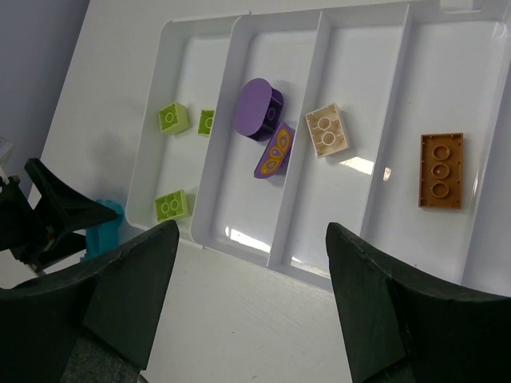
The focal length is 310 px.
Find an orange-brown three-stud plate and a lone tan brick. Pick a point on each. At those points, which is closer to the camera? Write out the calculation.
Orange-brown three-stud plate: pixel (441, 169), depth ≈ 26.5 cm
Lone tan brick: pixel (326, 130), depth ≈ 30.5 cm
Compare the depths: 26.5 < 30.5
Closer: orange-brown three-stud plate
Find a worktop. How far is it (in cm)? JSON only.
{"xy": [240, 320], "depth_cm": 36.0}
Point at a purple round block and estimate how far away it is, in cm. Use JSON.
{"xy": [259, 120], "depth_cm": 32.9}
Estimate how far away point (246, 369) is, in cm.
35.1
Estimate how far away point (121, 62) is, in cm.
50.4
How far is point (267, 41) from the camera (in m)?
0.370
